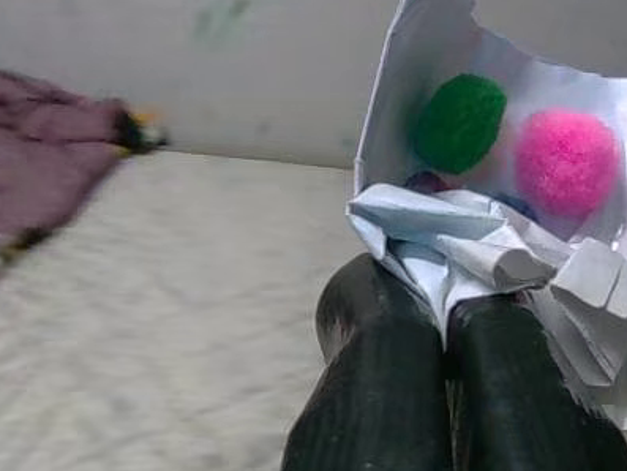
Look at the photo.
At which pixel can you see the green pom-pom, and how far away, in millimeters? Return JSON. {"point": [461, 120], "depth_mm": 126}
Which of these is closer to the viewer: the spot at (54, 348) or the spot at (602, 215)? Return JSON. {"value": "spot at (602, 215)"}
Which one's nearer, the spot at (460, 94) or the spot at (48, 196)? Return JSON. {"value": "spot at (460, 94)"}
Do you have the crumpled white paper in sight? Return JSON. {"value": true}
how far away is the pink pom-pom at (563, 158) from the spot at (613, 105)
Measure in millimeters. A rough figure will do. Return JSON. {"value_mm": 24}
